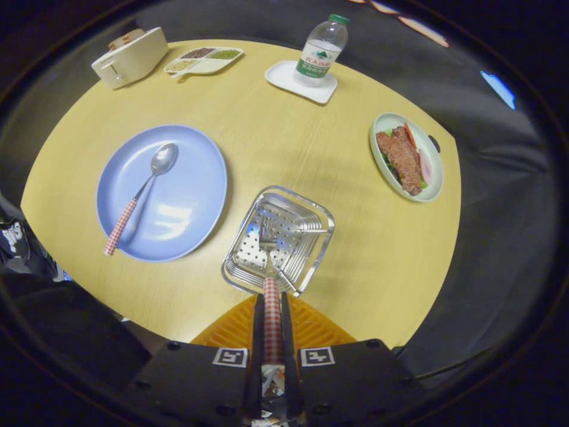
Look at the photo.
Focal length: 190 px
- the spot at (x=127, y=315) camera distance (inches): 8.3
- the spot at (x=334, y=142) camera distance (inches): 12.2
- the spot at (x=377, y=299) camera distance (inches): 11.8
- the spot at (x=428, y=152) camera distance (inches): 13.4
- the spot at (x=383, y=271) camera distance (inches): 12.1
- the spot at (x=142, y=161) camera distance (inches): 9.4
